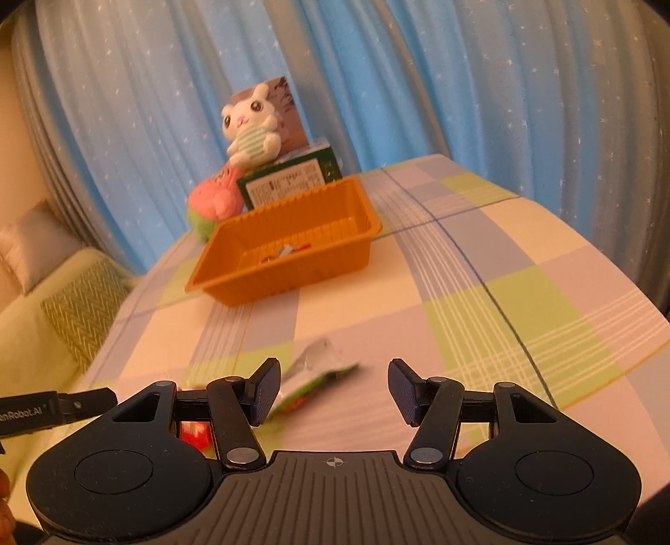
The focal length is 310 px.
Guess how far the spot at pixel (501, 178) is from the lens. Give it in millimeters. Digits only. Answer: 813
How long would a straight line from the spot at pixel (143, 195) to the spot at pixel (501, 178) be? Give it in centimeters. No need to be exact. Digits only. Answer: 138
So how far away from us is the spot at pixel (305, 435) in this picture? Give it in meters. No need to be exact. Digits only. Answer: 0.24
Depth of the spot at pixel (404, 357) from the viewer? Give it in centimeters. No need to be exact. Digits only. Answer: 28
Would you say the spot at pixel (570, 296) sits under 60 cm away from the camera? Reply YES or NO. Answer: YES
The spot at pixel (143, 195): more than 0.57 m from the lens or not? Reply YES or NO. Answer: YES
